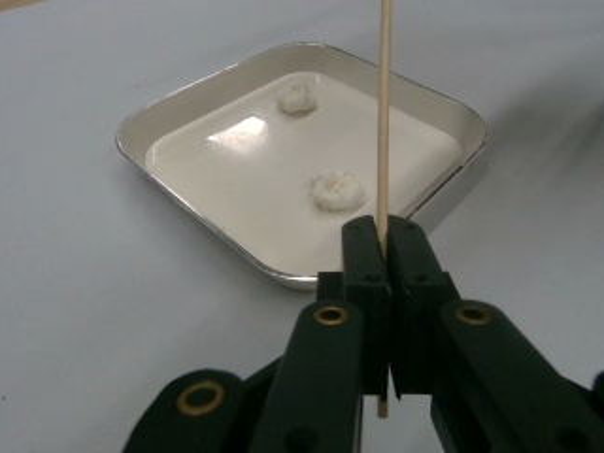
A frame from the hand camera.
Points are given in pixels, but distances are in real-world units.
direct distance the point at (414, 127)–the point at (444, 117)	1.8 centimeters
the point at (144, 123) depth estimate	22.3 centimeters
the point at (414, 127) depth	23.6 centimeters
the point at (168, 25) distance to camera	33.5 centimeters
